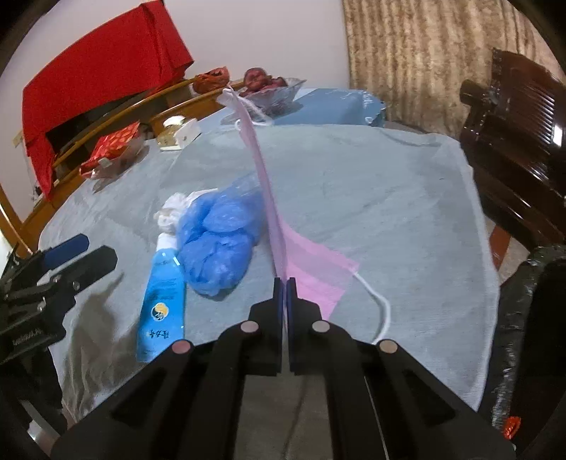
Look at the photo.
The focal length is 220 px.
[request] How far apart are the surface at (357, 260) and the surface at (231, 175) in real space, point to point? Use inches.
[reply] About 9.1 in
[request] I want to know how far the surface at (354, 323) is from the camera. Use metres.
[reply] About 0.138 m
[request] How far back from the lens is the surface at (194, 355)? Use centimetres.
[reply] About 6.2 cm
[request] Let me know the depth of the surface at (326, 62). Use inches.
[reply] About 64.4 in
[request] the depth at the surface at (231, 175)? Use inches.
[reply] About 12.6 in
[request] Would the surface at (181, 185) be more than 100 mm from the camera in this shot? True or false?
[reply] True
